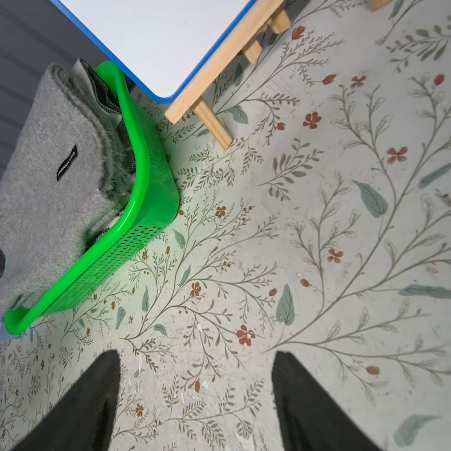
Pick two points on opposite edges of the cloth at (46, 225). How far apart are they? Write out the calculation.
Physical size ≈ 30.6 cm
Edges: (10, 309), (99, 105)
Apparent size = √((99 - 10)² + (309 - 105)²) = 223 px
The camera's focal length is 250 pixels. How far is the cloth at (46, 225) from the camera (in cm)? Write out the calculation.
Distance = focal length × physical size / apparent size = 250 × 30.6 / 223 = 34.3 cm
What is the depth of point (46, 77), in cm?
31.9
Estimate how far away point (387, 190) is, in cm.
20.4
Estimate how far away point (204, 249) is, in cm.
31.2
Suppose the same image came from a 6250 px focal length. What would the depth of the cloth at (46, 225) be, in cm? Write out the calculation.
Distance = focal length × physical size / apparent size = 6250 × 30.6 / 223 = 857.6 cm
